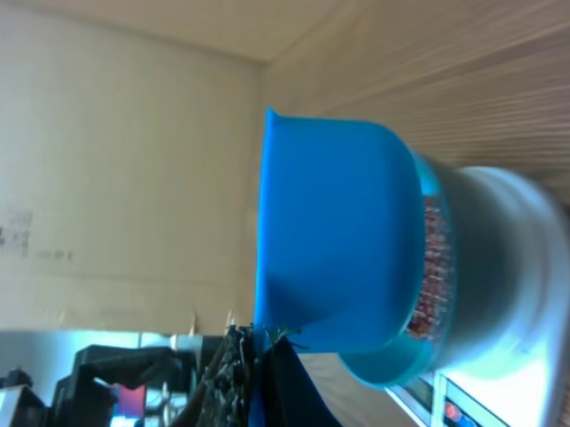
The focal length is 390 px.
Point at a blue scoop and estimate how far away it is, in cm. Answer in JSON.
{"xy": [342, 229], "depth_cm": 10.9}
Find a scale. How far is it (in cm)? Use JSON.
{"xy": [502, 389], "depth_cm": 24.6}
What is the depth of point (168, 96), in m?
0.883
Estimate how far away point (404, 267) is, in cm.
11.1
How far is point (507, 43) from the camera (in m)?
0.298
